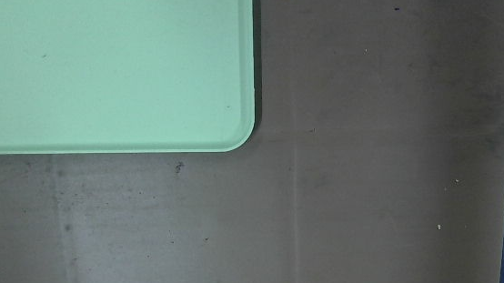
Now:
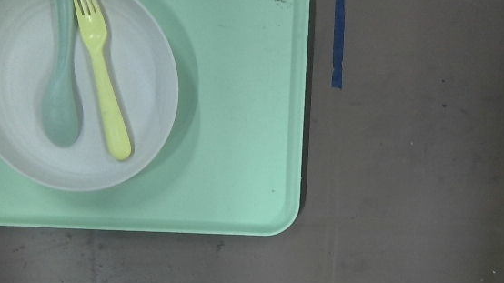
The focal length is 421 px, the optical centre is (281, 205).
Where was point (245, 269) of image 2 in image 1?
[206, 190]
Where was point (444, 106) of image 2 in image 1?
[396, 9]
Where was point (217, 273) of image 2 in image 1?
[178, 195]
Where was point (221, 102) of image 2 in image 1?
[169, 16]
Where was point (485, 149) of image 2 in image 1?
[441, 53]
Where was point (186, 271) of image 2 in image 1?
[147, 194]
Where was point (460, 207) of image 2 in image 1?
[419, 115]
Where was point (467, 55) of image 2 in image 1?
out of view
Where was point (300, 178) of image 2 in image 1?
[254, 92]
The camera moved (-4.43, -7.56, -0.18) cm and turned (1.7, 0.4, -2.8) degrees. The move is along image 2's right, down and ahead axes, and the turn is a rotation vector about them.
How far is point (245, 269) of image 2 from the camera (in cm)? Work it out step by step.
In image 1: (206, 190)
Lens distortion: small
Corrected for the turn = (206, 190) rotated by (-1.7, -0.4, 2.8) degrees = (204, 199)
Shift in y = 199 - 269 = -70 px
Pixels from centre = 199 - 205 = -6 px
Depth = (focal length * move down - pixels from centre * move ahead) / shift = (421 * (-7.56) - (-6) * (-0.18)) / (-70) = (-3182.76 - 1.08) / (-70) = -3183.84 / (-70) = 45.5 cm
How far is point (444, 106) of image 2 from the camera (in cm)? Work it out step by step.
In image 1: (396, 9)
Lens distortion: small
Corrected for the turn = (396, 9) rotated by (-1.7, -0.4, 2.8) degrees = (400, 30)
Shift in y = 30 - 106 = -76 px
Pixels from centre = 30 - 205 = -175 px
Depth = (focal length * move down - pixels from centre * move ahead) / shift = (421 * (-7.56) - (-175) * (-0.18)) / (-76) = (-3182.76 - 31.5) / (-76) = -3214.26 / (-76) = 42.3 cm
